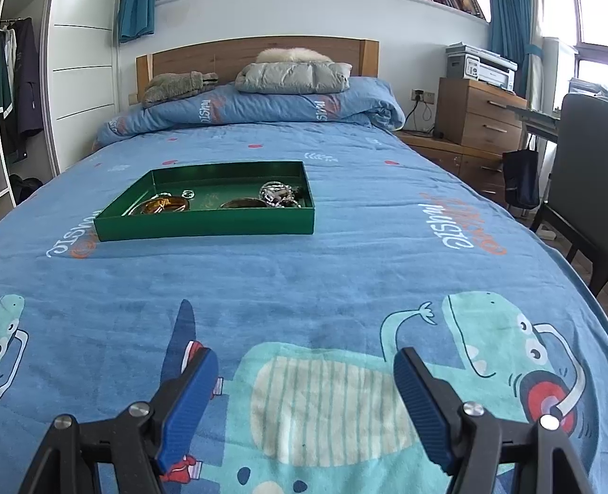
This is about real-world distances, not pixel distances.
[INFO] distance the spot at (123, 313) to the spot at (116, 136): 55.5 inches
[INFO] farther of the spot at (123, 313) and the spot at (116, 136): The spot at (116, 136)
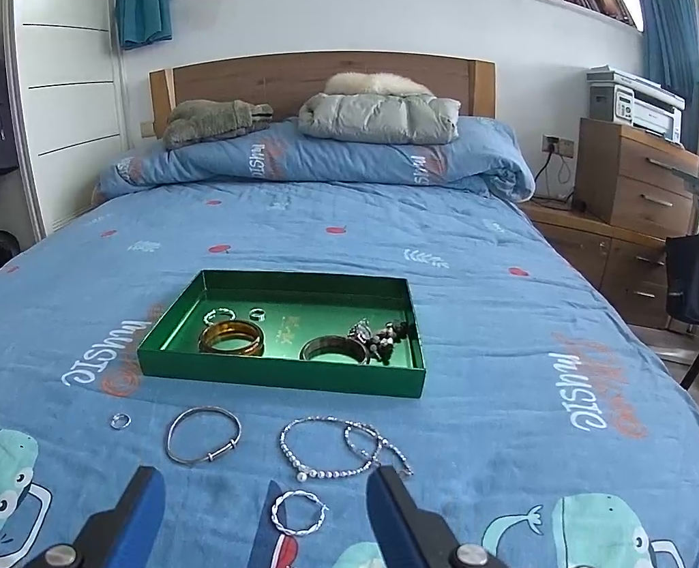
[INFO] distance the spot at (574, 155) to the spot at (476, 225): 45.8 inches
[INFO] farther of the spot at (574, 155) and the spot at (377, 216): The spot at (574, 155)
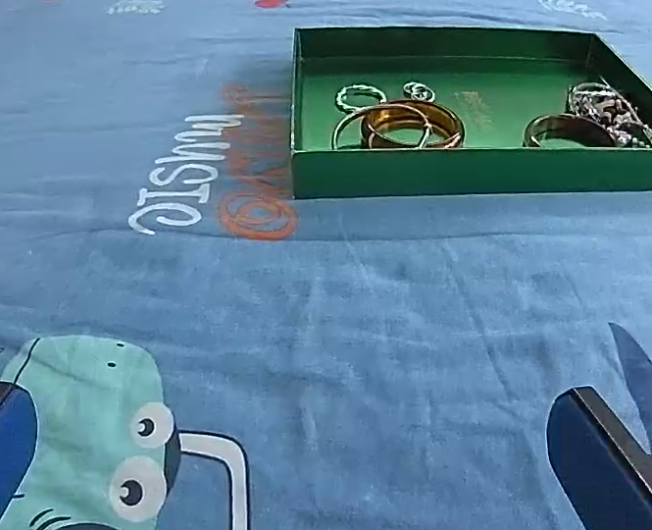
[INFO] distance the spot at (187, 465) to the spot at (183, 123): 11.8 inches
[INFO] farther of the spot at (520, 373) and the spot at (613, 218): The spot at (613, 218)
